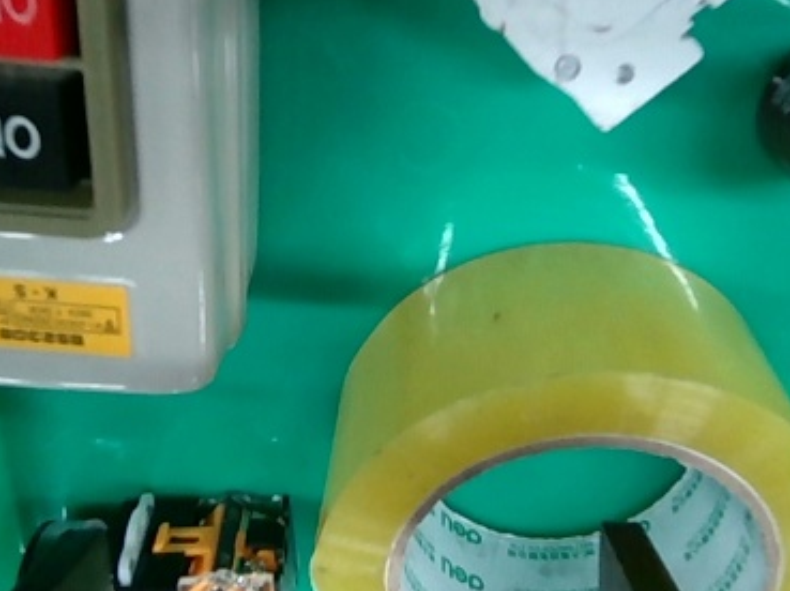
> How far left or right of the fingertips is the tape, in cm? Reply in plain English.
4.0 centimeters right.
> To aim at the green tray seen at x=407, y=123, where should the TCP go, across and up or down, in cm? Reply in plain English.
I'd say 1.0 centimeters right and 8.3 centimeters up.
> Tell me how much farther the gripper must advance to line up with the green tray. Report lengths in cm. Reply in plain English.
Around 2.0 centimeters to go.
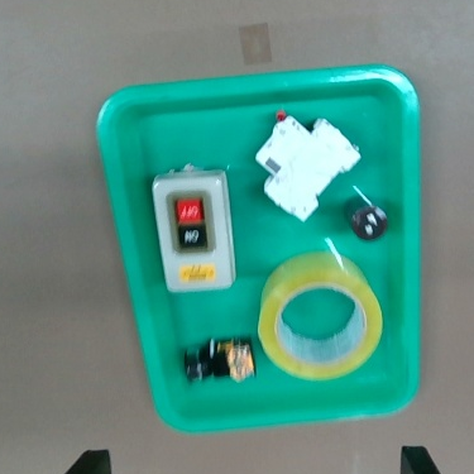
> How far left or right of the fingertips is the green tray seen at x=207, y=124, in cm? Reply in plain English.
6.1 centimeters left.
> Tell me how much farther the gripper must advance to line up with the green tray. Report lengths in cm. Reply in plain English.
Around 27.5 centimeters to go.
